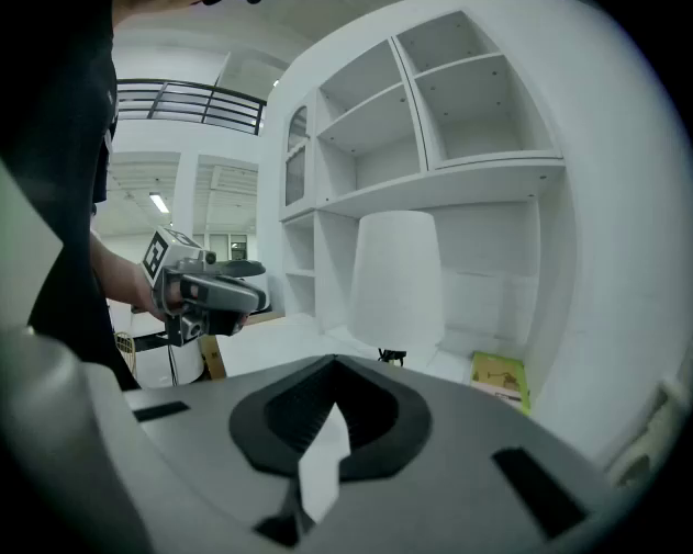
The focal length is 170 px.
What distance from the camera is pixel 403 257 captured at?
0.615 ft

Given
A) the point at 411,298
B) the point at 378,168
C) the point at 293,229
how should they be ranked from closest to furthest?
the point at 411,298 < the point at 378,168 < the point at 293,229

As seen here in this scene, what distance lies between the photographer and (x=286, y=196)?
0.72m

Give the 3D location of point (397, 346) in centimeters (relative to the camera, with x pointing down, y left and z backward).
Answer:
(8.3, -6.1, -18.6)

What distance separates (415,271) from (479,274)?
426 mm

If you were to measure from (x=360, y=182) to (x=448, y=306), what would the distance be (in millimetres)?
646

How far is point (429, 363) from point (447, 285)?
0.27 m

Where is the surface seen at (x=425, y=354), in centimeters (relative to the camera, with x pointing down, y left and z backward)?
(26.3, -26.5, -49.7)

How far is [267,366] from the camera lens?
434 millimetres

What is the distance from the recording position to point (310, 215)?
0.62m

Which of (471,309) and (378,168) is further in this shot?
(378,168)

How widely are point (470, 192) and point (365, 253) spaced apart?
1.284 ft

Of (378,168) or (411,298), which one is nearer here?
(411,298)

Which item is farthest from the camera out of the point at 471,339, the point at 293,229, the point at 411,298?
the point at 293,229

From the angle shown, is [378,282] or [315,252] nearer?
[378,282]

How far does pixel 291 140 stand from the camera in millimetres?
664

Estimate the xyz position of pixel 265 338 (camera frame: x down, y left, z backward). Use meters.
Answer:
(0.244, 0.321, -0.598)

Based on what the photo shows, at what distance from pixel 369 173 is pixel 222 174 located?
2.81m

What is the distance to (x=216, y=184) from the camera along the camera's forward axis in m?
2.24

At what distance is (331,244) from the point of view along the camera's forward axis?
0.66 m

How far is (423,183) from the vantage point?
34.9 centimetres

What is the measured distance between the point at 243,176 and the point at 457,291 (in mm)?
3254

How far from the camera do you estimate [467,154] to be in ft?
1.31
